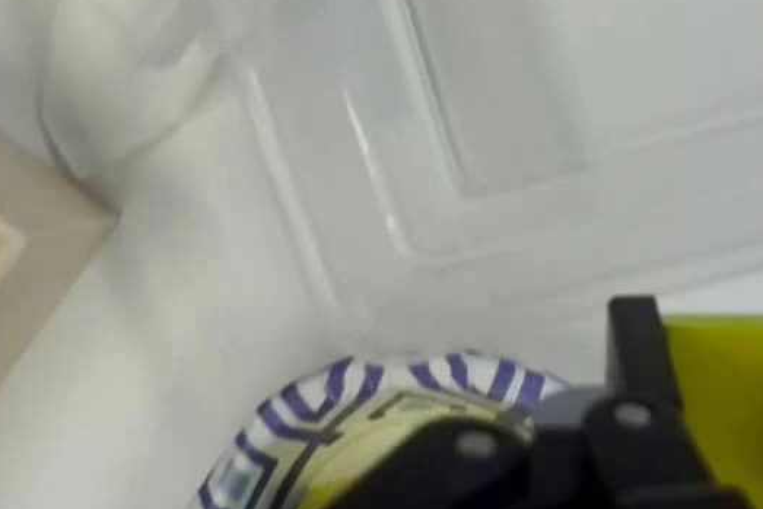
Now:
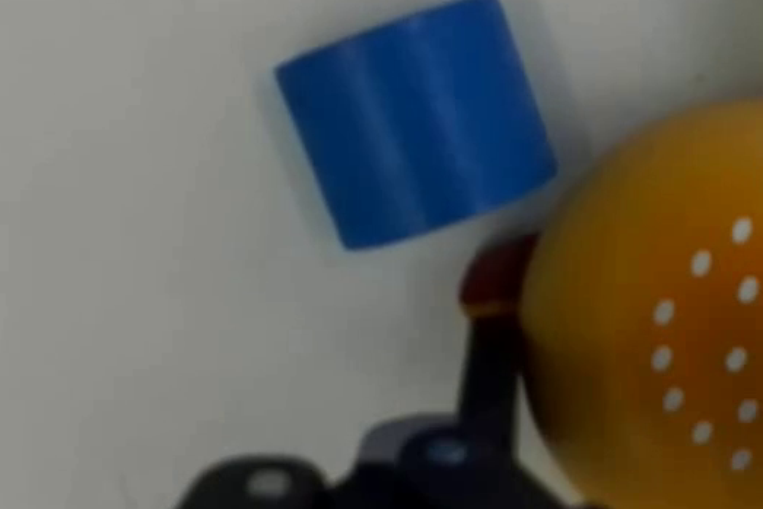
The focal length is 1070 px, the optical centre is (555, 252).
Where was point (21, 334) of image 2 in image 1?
out of view
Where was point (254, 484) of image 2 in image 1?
on the gripper
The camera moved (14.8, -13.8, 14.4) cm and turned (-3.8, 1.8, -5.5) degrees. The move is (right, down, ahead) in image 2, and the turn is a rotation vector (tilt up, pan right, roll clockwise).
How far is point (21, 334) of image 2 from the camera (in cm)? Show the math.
Same point in image 1: out of view, so can't triangulate
Depth ≈ 17.5 cm
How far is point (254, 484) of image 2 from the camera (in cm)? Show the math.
Same point in image 1: it moves with the camera, so can't triangulate
Depth ≈ 11.0 cm
